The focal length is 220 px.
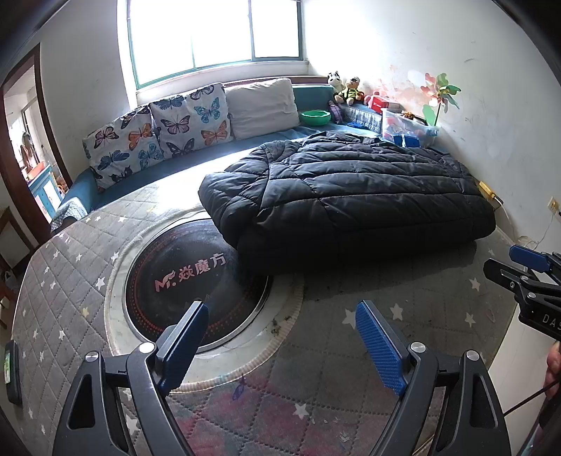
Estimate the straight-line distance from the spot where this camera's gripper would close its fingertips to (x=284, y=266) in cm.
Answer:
14.2

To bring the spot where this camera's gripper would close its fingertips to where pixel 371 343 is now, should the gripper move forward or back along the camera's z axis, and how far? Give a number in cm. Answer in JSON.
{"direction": "back", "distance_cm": 3.9}

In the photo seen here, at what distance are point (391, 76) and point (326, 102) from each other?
0.816 metres

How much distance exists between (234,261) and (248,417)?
9.21 inches

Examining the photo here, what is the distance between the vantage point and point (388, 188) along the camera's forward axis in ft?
0.914

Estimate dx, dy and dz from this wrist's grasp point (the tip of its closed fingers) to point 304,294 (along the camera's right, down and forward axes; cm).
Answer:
(3.6, 3.7, 15.8)

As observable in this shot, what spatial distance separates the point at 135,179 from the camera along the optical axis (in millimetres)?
1353

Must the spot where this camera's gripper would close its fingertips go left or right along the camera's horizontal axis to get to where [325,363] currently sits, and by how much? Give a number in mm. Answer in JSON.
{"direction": "right", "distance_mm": 56}

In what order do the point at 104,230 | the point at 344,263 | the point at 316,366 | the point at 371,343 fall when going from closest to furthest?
the point at 371,343, the point at 316,366, the point at 344,263, the point at 104,230

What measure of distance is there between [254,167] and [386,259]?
0.815 ft

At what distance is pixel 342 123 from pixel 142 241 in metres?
2.121

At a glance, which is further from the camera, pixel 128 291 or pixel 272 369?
pixel 128 291

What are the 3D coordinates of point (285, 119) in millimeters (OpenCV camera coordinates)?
(62, -1145, 1751)

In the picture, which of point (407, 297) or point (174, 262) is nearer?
point (407, 297)

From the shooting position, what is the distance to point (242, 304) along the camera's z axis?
284mm

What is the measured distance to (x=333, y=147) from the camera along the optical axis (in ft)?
1.266

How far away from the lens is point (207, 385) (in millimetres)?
205

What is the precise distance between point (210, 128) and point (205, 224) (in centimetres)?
154.9

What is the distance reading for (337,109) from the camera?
1856 millimetres

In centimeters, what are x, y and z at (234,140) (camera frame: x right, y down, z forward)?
(-39.5, -89.7, 169.7)

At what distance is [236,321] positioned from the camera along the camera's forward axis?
266 mm

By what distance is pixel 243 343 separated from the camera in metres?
0.244

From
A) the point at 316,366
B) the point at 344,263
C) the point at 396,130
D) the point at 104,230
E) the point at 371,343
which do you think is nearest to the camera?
the point at 371,343

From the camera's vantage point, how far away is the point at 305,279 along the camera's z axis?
305 mm

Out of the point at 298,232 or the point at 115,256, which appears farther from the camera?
the point at 115,256

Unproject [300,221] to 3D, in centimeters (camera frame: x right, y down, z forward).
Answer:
(2.6, -2.5, 25.2)

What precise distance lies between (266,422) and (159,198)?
0.538m
